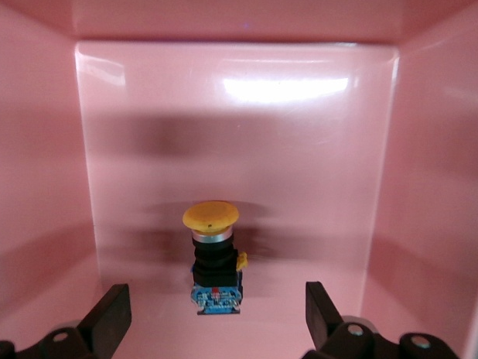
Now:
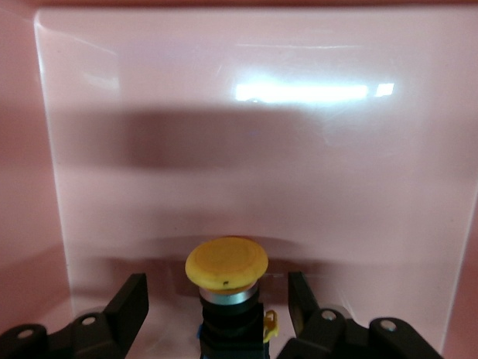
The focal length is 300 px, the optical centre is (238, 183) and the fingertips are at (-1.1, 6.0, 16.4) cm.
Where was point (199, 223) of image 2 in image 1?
[192, 192]
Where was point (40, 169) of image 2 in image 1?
[76, 157]
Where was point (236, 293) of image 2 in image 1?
[217, 234]
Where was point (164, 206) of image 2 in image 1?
[167, 181]
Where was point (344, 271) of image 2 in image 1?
[293, 226]
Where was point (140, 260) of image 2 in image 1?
[150, 221]
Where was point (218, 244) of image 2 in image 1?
[205, 205]
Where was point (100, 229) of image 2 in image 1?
[120, 200]
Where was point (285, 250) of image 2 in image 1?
[252, 210]
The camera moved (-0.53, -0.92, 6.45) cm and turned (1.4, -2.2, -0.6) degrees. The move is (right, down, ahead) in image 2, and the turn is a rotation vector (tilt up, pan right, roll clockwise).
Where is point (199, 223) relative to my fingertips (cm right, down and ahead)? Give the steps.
In image 1: (192, 192)
Lens distortion: small
With the camera's turn undone = (192, 192) rotated by (-1.4, 2.2, 0.6) degrees = (204, 199)
Disparity in y = 199 - 223 = -24 px
Pixels from centre = 199 - 183 = 16 px
Depth = (focal length * move down - pixels from centre * move ahead) / disparity = (300 * (-0.92) - 16 * 6.45) / (-24) = (-276 - 103.2) / (-24) = -379.2 / (-24) = 15.8 cm
Right of the camera = (x - centre x) * depth / focal length = (199 - 238) * 15.8 / 300 = -2.1 cm
Down from the camera = (y - centre y) * depth / focal length = (223 - 183) * 15.8 / 300 = 2.1 cm
From the fingertips = (right, down, depth) - fingertips = (-2.1, 2.1, 15.8) - (-1.1, 6.0, 16.4) = (-1.0, -3.9, -0.6) cm
Between the fingers? no
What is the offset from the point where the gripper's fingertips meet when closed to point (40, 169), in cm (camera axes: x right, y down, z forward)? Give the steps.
In image 1: (76, 157)
Lens distortion: small
With the camera's turn undone = (76, 157) rotated by (-1.4, 2.2, 0.6) degrees = (91, 163)
Disparity in x = 91 - 40 = 51 px
Pixels from centre = 91 - 238 = -147 px
Depth = (focal length * move right - pixels from centre * move ahead) / disparity = (300 * (-0.53) - (-147) * 6.45) / 51 = (-159 - (-948.15)) / 51 = 789.15 / 51 = 15.5 cm
Right of the camera = (x - centre x) * depth / focal length = (40 - 238) * 15.5 / 300 = -10.2 cm
Down from the camera = (y - centre y) * depth / focal length = (169 - 183) * 15.5 / 300 = -0.7 cm
From the fingertips = (right, down, depth) - fingertips = (-10.2, -0.7, 15.5) - (-1.1, 6.0, 16.4) = (-9.1, -6.7, -0.9) cm
Between the fingers? no
